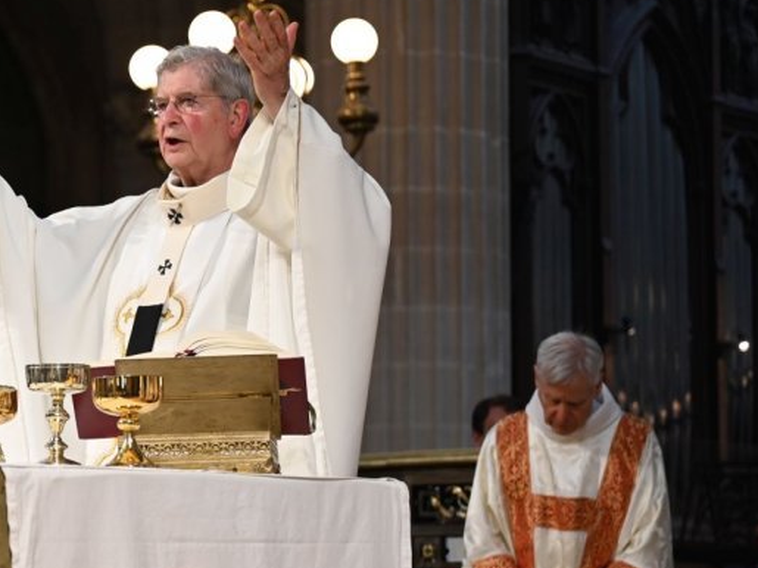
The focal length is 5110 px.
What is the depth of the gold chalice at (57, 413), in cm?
845.3
